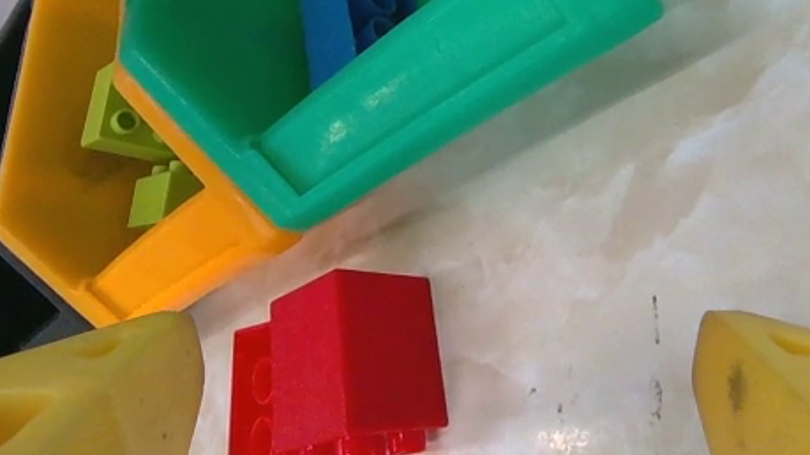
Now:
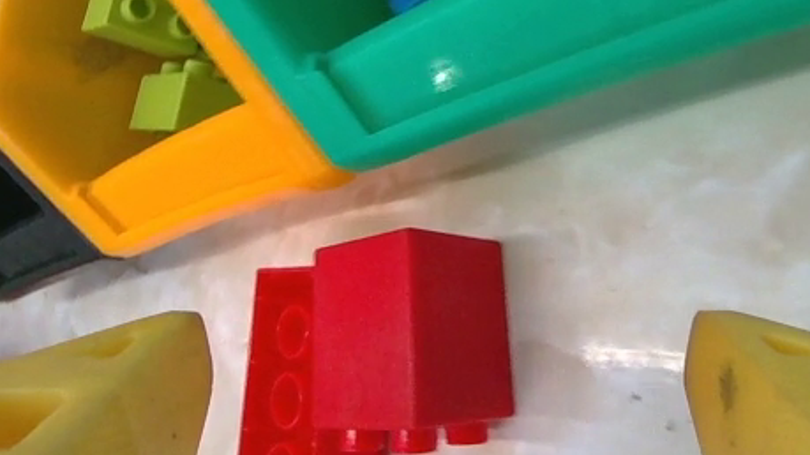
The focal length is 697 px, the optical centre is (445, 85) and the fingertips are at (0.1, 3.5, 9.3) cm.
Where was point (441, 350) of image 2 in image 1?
[373, 368]
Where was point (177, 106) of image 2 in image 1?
[163, 201]
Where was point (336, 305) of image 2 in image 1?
[287, 344]
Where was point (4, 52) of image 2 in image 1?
[16, 174]
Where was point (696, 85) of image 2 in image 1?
[556, 121]
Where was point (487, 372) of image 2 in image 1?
[421, 387]
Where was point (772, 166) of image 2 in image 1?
[612, 178]
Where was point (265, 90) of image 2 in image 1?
[215, 172]
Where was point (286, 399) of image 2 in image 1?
[262, 440]
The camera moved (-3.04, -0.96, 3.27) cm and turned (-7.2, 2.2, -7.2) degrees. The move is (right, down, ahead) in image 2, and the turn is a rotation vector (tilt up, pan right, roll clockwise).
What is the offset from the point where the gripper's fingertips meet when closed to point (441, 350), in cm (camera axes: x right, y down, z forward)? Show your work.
Same point in image 1: (373, 368)
Lens distortion: small
Without the rotation = (373, 368) rotated by (7.2, -2.2, 7.2) degrees = (321, 260)
Disparity in x = 321 - 441 = -120 px
Pixels from centre = 321 - 445 = -124 px
Depth = (focal length * move right - pixels from centre * move ahead) / disparity = (697 * (-3.04) - (-124) * 3.27) / (-120) = (-2118.88 - (-405.48)) / (-120) = -1713.4 / (-120) = 14.3 cm
Right of the camera = (x - centre x) * depth / focal length = (441 - 445) * 14.3 / 697 = -0.1 cm
Down from the camera = (y - centre y) * depth / focal length = (350 - 85) * 14.3 / 697 = 5.4 cm
Offset = (right, down, depth) - fingertips = (-0.1, 5.4, 14.3) - (0.1, 3.5, 9.3) = (-0.2, 1.9, 5.0) cm
Between the fingers? no
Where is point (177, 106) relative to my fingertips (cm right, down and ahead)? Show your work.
Same point in image 1: (163, 201)
Lens distortion: small
Without the rotation = (163, 201) rotated by (7.2, -2.2, 7.2) degrees = (127, 76)
Disparity in x = 127 - 177 = -50 px
Pixels from centre = 127 - 445 = -318 px
Depth = (focal length * move right - pixels from centre * move ahead) / disparity = (697 * (-3.04) - (-318) * 3.27) / (-50) = (-2118.88 - (-1039.86)) / (-50) = -1079.02 / (-50) = 21.6 cm
Right of the camera = (x - centre x) * depth / focal length = (177 - 445) * 21.6 / 697 = -8.3 cm
Down from the camera = (y - centre y) * depth / focal length = (106 - 85) * 21.6 / 697 = 0.7 cm
Offset = (right, down, depth) - fingertips = (-8.3, 0.7, 21.6) - (0.1, 3.5, 9.3) = (-8.4, -2.8, 12.3) cm
Between the fingers? no
